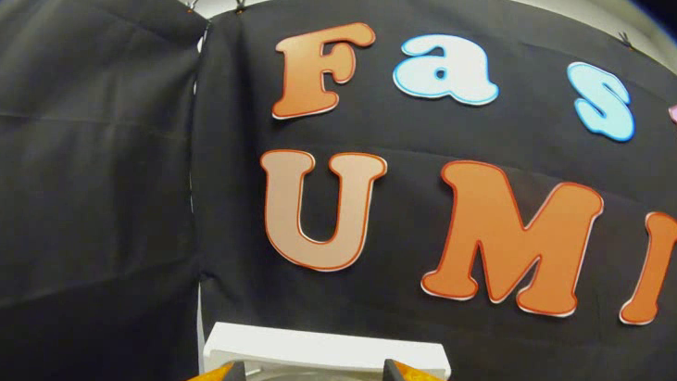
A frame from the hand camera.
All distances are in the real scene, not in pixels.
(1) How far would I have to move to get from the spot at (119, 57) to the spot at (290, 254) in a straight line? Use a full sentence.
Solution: Taking depth into account, the spot at (119, 57) and the spot at (290, 254) are 80.6 cm apart.
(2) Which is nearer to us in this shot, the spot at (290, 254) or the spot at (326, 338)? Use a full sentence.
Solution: In the comparison between the spot at (290, 254) and the spot at (326, 338), the closer to the camera is the spot at (326, 338).
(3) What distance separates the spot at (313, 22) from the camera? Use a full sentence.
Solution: The camera is separated from the spot at (313, 22) by 79.8 cm.
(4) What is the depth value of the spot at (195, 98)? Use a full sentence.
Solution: The distance from the camera to the spot at (195, 98) comes out to 87.1 cm.
